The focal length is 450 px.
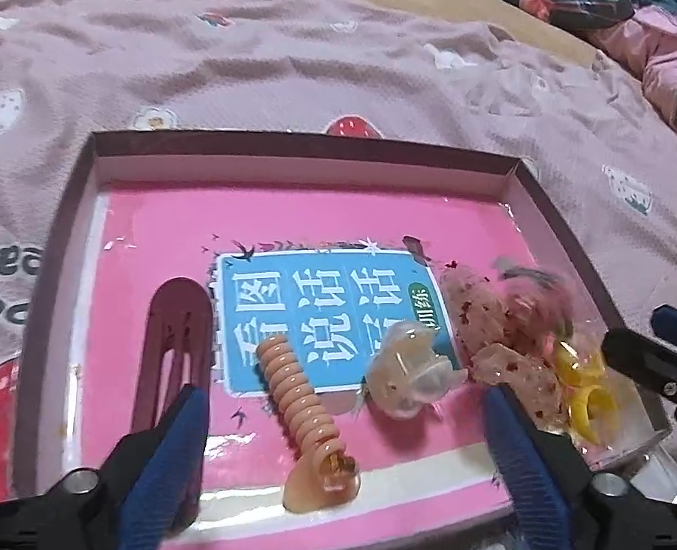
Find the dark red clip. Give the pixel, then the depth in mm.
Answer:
(171,355), 195 mm

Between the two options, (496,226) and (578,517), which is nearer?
(578,517)

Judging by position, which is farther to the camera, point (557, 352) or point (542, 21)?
point (542, 21)

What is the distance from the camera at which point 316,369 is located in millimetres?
214

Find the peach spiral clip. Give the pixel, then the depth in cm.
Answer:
[300,399], 18.6 cm

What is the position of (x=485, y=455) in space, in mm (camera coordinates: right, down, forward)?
(72, 88, 201)

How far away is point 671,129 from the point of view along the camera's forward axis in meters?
0.685

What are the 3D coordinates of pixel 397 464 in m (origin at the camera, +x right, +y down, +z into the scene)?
(0.026, 0.086, 0.191)

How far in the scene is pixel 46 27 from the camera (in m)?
0.364

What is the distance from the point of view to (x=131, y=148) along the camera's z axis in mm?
246

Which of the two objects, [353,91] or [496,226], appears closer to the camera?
[496,226]

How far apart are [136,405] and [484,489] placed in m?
0.164

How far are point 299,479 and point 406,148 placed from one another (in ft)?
0.720

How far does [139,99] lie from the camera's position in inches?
11.89

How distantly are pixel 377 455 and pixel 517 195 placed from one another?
8.97 inches

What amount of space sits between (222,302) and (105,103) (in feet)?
0.639

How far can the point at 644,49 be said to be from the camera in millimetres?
783

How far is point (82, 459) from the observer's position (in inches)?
6.24

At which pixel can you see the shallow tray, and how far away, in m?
(300, 145), 0.278 m

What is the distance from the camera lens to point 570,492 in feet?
0.235
